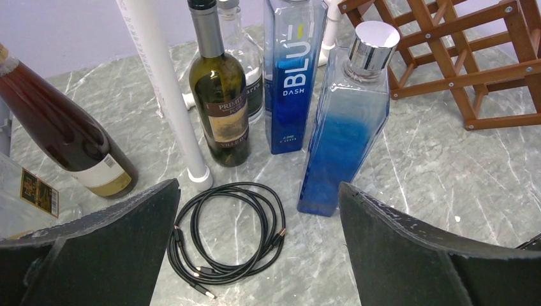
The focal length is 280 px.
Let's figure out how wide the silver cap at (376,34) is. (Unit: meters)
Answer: 0.030 m
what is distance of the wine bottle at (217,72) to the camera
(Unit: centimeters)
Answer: 33.2 cm
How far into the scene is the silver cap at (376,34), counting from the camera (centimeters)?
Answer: 20.5 cm
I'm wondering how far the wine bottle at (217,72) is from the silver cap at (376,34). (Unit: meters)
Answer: 0.192 m
